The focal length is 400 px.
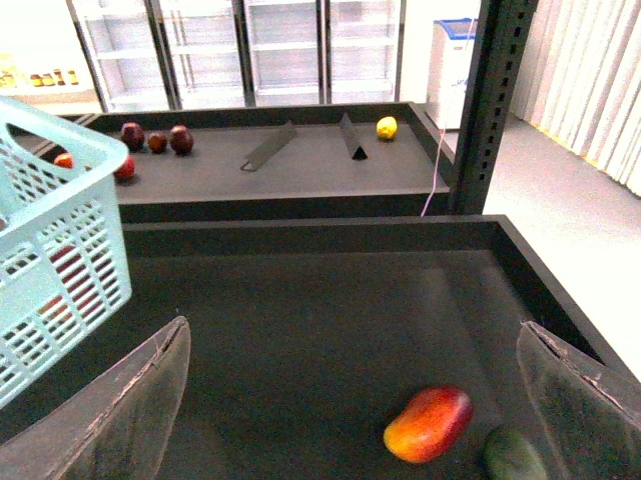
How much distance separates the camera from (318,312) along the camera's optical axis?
0.679 meters

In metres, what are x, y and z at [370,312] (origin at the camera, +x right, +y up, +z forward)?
(0.084, -0.115, 0.678)

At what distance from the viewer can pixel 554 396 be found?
8.6cm

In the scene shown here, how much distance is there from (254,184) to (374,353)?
2.036 feet

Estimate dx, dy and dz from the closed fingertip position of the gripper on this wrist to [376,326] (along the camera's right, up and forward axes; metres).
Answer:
(0.082, -0.111, 0.551)

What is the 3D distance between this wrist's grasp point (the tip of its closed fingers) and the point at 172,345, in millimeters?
42

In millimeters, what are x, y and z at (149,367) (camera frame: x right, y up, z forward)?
(-34, -24, 78)

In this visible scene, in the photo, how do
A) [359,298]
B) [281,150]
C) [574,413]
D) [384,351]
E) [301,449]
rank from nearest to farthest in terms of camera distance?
[574,413]
[301,449]
[384,351]
[359,298]
[281,150]

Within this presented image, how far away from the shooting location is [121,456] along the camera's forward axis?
0.232ft

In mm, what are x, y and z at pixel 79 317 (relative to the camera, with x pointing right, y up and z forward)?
(-233, -70, 382)

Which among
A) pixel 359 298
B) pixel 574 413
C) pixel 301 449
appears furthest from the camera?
pixel 359 298

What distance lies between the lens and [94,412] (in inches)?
2.62

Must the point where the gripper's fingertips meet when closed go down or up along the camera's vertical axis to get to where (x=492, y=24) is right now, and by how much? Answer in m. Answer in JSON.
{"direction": "up", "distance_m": 0.379}

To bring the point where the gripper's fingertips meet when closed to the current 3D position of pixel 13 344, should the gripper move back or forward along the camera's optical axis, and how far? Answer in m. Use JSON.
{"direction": "forward", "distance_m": 0.247}

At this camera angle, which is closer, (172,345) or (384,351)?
(172,345)

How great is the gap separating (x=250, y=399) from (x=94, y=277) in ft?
0.884

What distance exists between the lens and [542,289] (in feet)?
2.112

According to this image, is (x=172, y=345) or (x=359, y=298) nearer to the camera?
(x=172, y=345)

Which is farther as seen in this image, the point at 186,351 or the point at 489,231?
the point at 489,231

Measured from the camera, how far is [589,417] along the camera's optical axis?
0.077 m

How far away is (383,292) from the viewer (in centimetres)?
72.0

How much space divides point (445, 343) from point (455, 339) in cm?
1.9

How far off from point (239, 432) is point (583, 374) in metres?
0.494

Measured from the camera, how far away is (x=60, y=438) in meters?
0.061

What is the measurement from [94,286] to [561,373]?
0.408 metres

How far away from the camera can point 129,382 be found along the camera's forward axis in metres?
0.073
